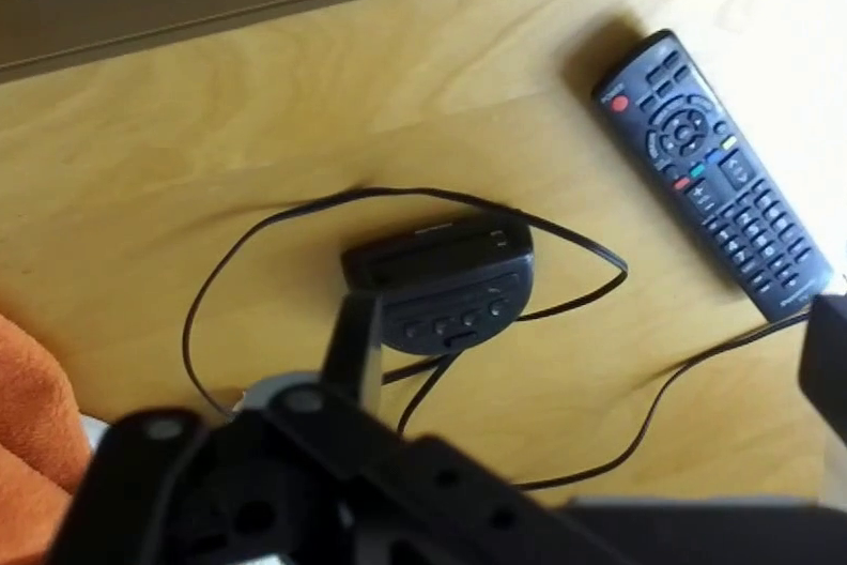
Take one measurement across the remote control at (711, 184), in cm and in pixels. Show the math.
Actual size ~ 5.1 cm
Opposite edges: (674, 210), (755, 155)
Apparent size = sqrt((755 - 674)**2 + (210 - 155)**2) = 98 px
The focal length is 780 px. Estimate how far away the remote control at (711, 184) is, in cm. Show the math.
Distance from the camera = focal length * actual size / apparent size = 780 * 5.1 / 98 = 40.6 cm
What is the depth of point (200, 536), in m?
0.109
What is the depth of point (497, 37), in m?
0.381
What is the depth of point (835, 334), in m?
0.146
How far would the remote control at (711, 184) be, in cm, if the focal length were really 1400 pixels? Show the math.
Distance from the camera = focal length * actual size / apparent size = 1400 * 5.1 / 98 = 72.9 cm
